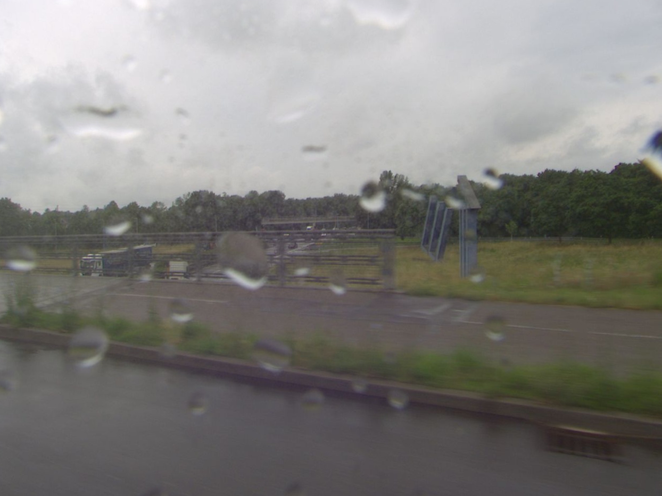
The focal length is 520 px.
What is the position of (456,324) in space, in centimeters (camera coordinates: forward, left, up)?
(701, -161, -95)

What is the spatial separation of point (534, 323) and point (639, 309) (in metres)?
1.81

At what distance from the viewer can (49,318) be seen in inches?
285

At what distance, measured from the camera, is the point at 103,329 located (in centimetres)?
667

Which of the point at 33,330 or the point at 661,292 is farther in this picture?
the point at 661,292

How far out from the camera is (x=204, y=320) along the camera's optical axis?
22.9ft

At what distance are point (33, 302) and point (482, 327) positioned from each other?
6.33 m

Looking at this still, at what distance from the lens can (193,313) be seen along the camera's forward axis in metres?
7.49

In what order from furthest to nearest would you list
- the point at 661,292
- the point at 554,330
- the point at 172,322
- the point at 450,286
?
the point at 450,286
the point at 661,292
the point at 554,330
the point at 172,322

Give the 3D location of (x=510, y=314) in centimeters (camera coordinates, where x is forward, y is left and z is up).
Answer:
(753, -246, -89)

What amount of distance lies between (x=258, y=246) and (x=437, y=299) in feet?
12.5

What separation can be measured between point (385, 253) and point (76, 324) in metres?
5.18

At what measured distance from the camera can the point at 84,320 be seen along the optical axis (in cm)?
695

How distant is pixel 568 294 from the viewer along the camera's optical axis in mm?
8693

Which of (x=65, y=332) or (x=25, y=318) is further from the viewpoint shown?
(x=25, y=318)

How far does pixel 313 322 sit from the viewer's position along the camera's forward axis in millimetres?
7172

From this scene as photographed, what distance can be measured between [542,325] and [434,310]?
1545 mm

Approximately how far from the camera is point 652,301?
315 inches

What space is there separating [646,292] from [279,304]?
6.22 m

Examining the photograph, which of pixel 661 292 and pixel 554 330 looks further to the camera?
pixel 661 292

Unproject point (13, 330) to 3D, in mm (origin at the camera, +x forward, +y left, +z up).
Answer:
(7145, 4561, -1143)

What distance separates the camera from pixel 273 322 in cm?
716

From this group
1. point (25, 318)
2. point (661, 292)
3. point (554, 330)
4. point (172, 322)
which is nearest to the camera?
point (172, 322)
